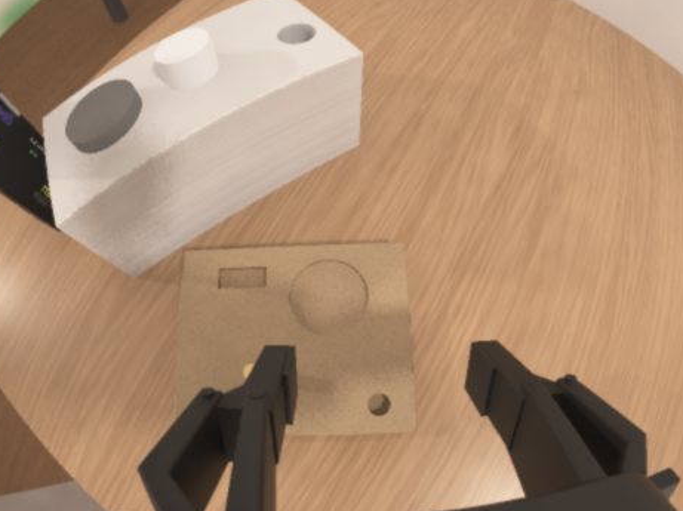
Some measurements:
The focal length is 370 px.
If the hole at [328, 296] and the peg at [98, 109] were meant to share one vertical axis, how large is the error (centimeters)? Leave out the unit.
13.8

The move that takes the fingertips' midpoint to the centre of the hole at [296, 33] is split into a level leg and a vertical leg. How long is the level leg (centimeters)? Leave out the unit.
17.3

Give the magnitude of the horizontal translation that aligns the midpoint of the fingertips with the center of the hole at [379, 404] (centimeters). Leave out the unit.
1.6

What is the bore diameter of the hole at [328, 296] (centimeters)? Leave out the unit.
4.2

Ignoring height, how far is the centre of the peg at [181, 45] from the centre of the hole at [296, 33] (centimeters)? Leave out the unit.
5.9

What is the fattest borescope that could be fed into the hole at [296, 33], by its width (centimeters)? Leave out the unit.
2.1

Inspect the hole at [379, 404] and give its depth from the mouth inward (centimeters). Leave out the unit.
0.6

